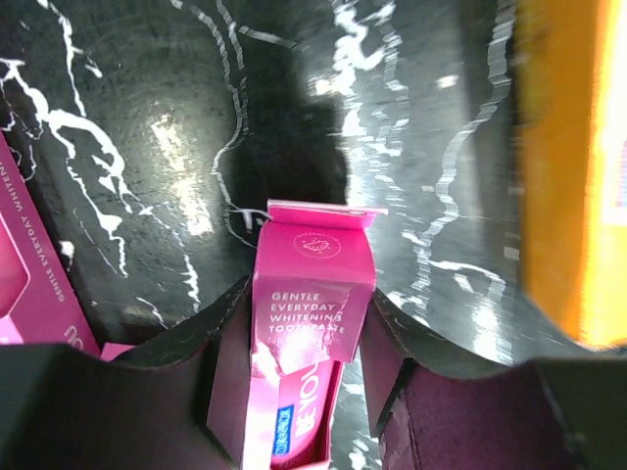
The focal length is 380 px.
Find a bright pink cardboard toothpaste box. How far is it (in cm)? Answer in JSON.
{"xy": [314, 279], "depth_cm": 11.2}
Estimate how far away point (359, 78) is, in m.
0.131
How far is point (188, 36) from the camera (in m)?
0.120
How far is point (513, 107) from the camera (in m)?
0.141
